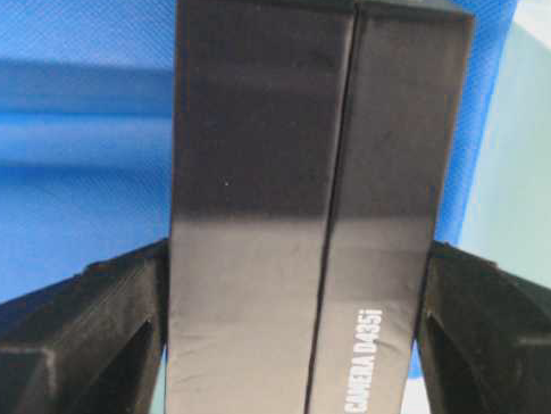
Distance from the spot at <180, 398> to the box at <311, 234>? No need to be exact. Going straight from the box at <311, 234> to the spot at <180, 398> covers 46 millimetres.
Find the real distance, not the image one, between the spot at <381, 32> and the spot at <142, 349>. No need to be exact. The distance separating the spot at <381, 32> and the spot at <142, 349> is roughly 70 millimetres.
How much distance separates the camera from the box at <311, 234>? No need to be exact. The box at <311, 234> sits 136 millimetres from the camera.
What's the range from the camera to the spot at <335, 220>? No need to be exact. Looking through the camera, the spot at <335, 220> is about 135 millimetres away.
